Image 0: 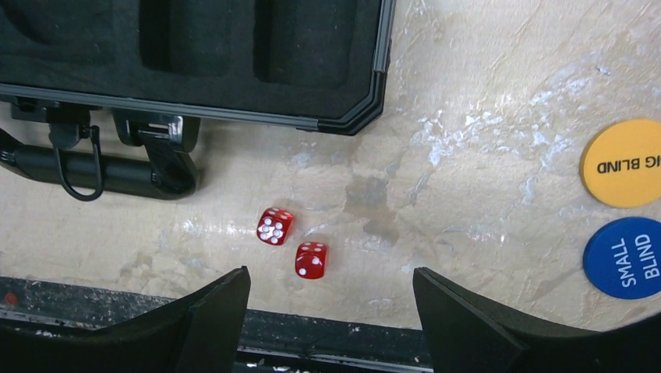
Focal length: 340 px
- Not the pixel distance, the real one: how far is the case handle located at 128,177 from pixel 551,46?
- Roughly 243 mm.
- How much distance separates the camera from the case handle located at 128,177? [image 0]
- Roughly 195 mm.
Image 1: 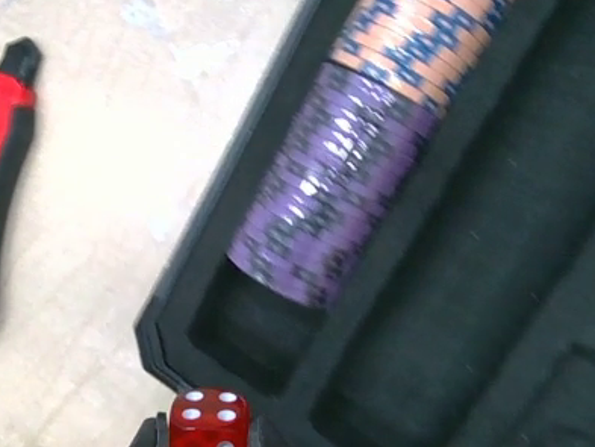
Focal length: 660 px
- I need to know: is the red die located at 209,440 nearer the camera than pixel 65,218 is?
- Yes.
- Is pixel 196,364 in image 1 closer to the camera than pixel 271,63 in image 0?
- No.
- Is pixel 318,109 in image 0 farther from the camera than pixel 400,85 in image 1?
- No.
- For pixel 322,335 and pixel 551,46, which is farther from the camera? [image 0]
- Pixel 322,335.
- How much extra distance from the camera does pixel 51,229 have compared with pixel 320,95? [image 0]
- Roughly 92 mm.
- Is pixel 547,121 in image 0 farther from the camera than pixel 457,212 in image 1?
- No.
